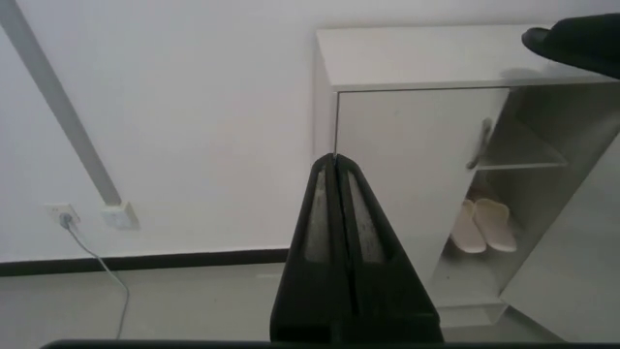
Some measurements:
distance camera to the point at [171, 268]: 97.1cm.
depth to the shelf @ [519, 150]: 59.2cm.
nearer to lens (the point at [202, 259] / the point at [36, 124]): The point at [36, 124].
